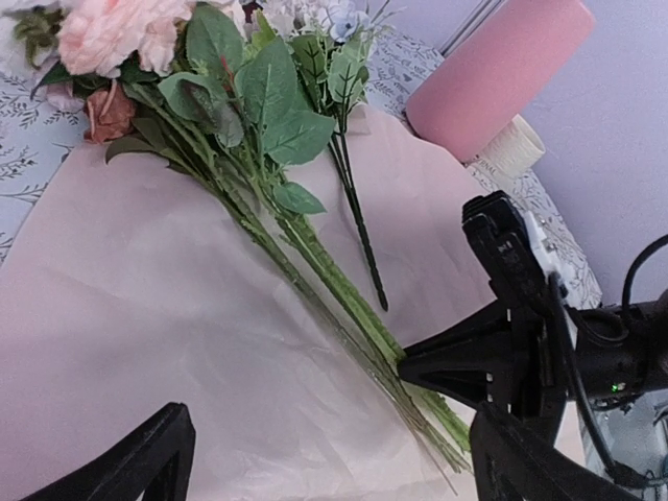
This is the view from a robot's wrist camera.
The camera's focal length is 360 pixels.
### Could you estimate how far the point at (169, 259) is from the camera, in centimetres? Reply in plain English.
The distance from the camera to the point at (169, 259) is 20.5 centimetres.

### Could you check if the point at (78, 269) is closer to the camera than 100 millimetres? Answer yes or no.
No

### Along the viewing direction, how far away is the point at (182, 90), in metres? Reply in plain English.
The point at (182, 90) lies at roughly 0.179 metres from the camera.

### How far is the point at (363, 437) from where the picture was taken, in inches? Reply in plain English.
The point at (363, 437) lies at roughly 8.2 inches from the camera.

